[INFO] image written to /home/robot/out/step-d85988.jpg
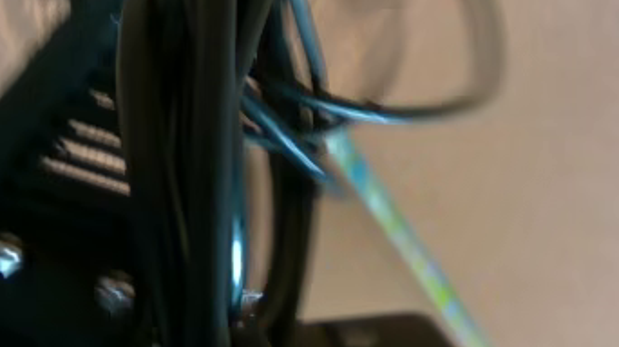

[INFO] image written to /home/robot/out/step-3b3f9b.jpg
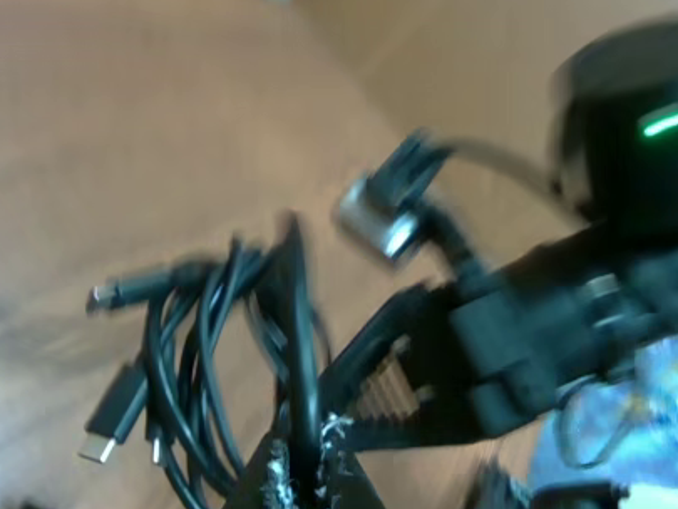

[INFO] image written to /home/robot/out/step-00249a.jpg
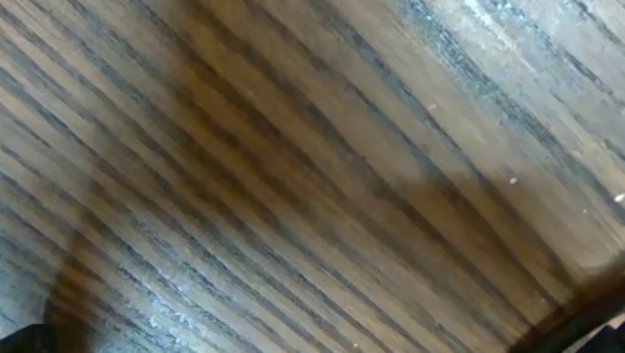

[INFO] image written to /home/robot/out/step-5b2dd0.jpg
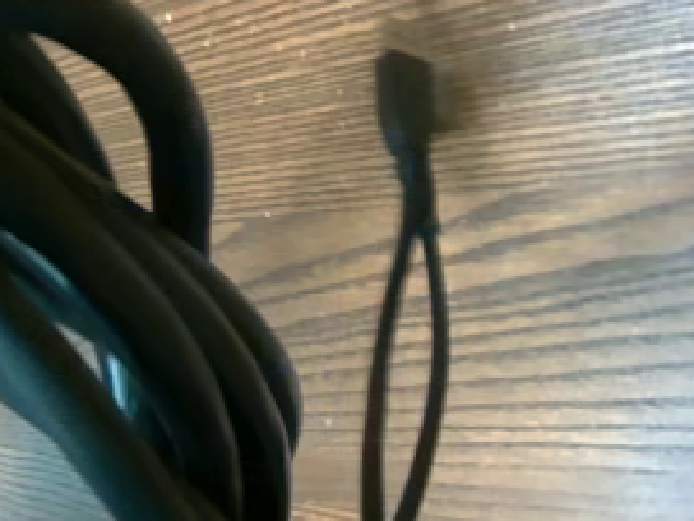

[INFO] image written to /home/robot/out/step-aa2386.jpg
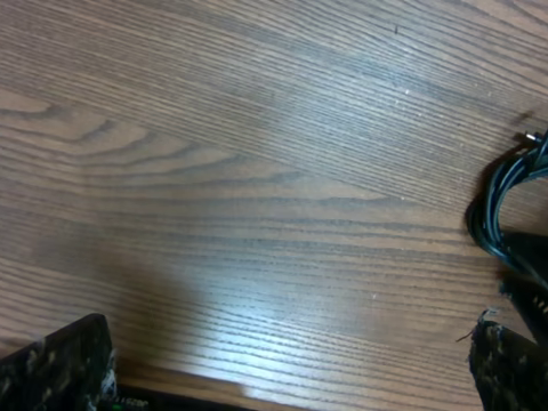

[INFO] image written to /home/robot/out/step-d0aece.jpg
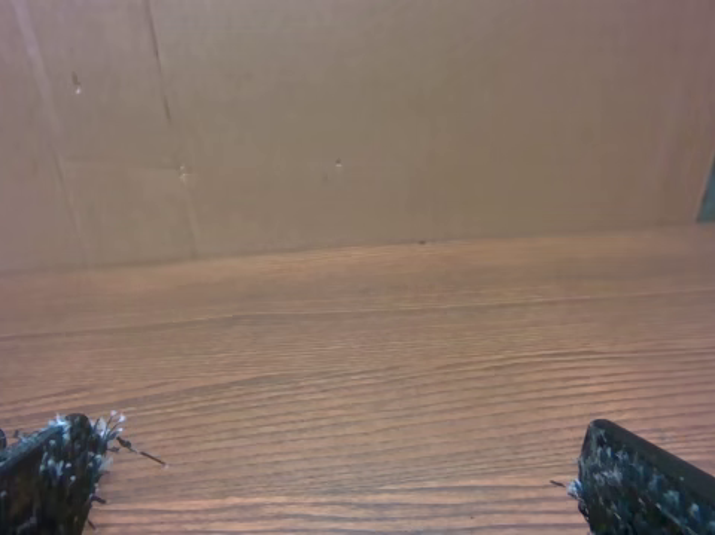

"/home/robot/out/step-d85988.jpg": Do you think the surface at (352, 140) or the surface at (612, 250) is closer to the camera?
The surface at (612, 250).

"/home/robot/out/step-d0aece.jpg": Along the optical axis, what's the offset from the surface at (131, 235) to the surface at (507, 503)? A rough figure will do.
-34 cm.

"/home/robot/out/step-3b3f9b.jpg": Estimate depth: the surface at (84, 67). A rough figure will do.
53 cm.

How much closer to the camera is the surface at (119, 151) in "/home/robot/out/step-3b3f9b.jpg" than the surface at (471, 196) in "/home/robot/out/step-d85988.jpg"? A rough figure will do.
30 cm.

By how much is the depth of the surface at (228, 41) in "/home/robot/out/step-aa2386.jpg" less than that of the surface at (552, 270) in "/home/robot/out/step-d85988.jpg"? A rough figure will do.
49 cm.

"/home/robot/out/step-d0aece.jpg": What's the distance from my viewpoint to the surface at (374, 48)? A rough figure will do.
54 cm.

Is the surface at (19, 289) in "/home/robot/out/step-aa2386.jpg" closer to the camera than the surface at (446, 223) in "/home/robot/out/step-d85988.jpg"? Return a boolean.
True

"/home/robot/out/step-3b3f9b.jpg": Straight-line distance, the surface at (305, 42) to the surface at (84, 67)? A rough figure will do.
46 cm.

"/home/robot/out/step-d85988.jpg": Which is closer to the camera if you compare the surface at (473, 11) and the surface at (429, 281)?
The surface at (473, 11).

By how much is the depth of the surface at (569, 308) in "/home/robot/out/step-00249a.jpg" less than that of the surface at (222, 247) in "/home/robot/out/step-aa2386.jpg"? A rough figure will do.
19 cm.

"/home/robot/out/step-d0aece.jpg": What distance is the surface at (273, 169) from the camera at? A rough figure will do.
60 cm.

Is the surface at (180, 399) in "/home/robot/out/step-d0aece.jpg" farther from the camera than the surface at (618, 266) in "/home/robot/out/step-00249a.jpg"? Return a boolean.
True

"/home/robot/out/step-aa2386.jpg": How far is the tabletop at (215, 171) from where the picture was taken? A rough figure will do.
28 cm.

